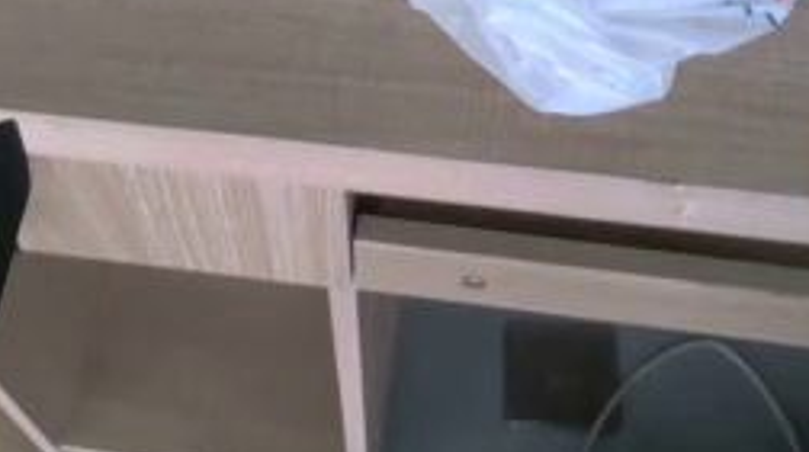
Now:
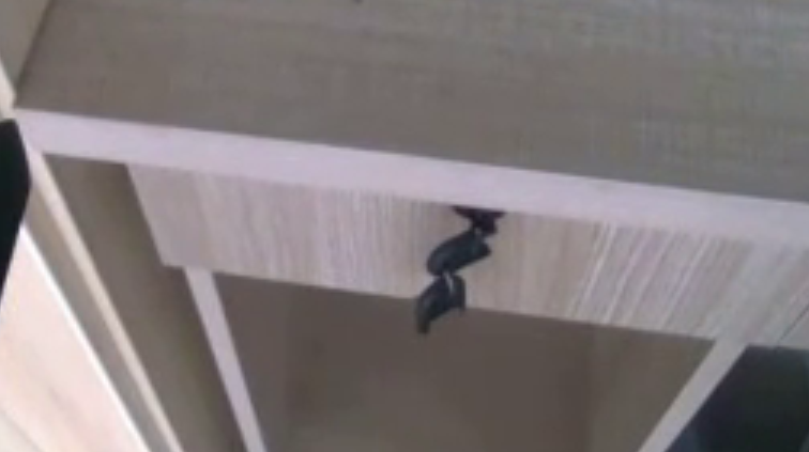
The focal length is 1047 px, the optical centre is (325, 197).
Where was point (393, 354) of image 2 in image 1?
[169, 326]
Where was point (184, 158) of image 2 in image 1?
out of view
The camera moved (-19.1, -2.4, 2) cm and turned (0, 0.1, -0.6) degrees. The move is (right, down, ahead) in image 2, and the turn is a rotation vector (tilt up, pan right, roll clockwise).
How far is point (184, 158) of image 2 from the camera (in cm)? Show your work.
Match in image 1: out of view, so can't triangulate
Depth by eye ≈ 38.2 cm
